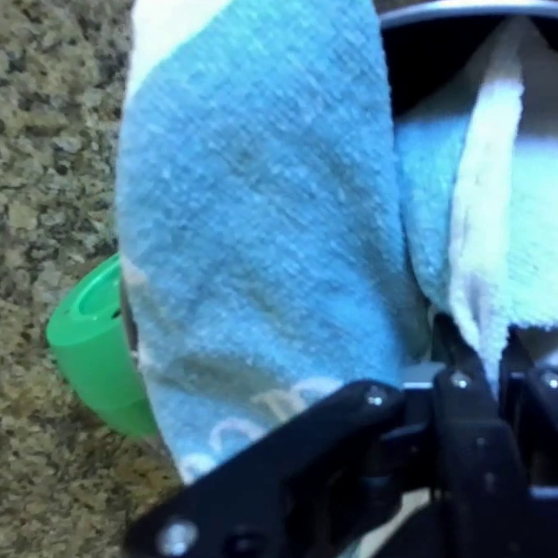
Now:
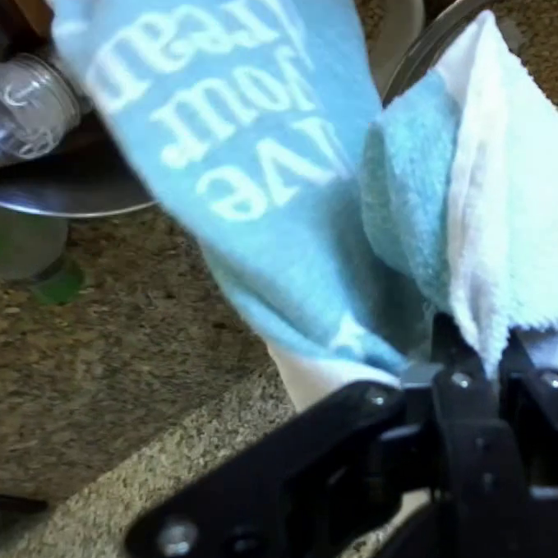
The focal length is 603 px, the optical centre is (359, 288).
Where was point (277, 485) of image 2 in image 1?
on the gripper
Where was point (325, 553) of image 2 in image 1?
on the gripper
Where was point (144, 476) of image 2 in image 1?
out of view
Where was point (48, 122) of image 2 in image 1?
hidden
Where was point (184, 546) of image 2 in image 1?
on the gripper
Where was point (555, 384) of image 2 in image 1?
on the gripper
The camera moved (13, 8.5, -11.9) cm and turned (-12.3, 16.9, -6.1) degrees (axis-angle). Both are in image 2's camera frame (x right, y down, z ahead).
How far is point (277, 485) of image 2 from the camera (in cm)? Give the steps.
Same point in image 1: it moves with the camera, so can't triangulate
Depth by eye: about 9.4 cm
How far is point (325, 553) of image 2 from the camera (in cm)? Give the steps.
Same point in image 1: it moves with the camera, so can't triangulate
Depth by eye: about 10.9 cm
